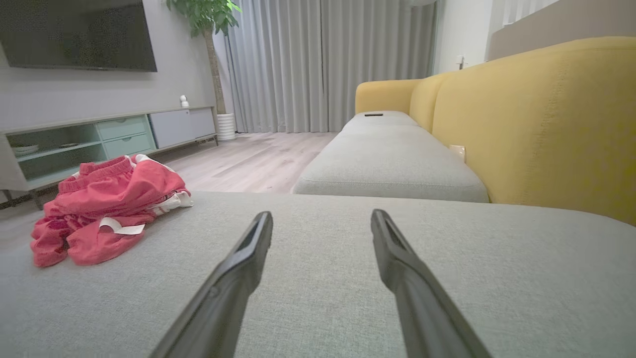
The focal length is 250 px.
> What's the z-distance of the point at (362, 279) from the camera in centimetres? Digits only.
27
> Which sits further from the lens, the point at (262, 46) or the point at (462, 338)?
point at (262, 46)
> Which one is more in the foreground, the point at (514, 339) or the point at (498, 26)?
point at (514, 339)
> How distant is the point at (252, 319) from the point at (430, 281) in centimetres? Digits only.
21
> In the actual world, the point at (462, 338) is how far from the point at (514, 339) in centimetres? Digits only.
22
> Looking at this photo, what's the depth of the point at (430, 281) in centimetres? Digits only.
7
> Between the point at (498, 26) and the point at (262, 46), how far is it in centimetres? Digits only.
320
